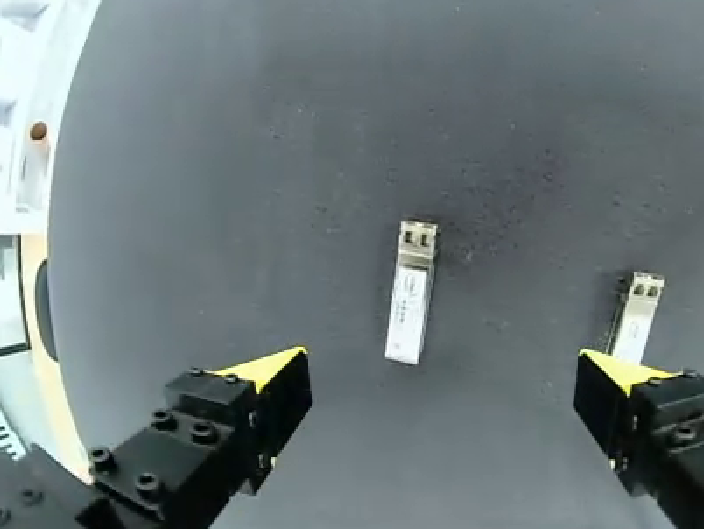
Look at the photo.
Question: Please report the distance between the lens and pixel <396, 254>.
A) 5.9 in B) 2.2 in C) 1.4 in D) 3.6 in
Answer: A

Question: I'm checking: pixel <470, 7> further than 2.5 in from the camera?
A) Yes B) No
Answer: A

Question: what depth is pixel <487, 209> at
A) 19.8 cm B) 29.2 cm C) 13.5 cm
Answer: C

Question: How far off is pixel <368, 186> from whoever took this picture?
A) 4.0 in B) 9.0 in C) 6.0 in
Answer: C

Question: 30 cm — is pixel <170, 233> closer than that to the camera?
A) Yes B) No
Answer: A

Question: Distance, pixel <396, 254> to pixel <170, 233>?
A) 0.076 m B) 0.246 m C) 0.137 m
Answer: C

